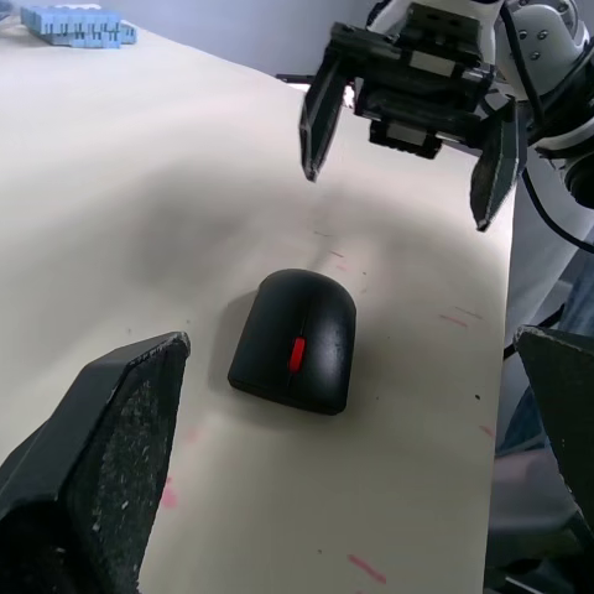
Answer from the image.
1. How wide is the mouse at column 295, row 352, for grasping purposes?
0.055 meters
